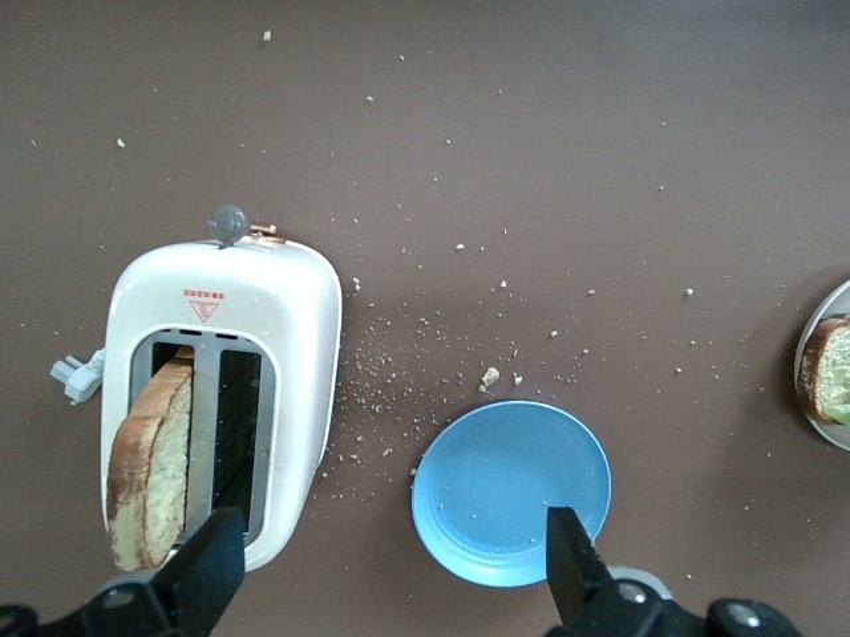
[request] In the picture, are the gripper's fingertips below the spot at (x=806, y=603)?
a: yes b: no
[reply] b
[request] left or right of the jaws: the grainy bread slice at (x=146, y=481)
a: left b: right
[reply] a
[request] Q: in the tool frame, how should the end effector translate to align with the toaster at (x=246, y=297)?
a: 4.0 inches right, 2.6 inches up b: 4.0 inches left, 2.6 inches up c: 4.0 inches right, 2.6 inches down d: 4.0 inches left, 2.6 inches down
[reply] b
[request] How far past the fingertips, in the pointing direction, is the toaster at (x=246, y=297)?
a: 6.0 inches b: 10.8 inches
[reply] a
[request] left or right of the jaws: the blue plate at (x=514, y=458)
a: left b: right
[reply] b
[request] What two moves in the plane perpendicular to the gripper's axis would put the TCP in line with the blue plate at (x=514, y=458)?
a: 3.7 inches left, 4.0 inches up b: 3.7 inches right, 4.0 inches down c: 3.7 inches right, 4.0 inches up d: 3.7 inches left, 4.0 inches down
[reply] b
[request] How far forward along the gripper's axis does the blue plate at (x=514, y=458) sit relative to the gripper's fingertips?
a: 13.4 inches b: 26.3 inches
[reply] a
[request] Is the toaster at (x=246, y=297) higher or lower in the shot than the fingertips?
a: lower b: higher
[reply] b
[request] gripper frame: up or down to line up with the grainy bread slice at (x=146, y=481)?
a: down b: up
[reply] a
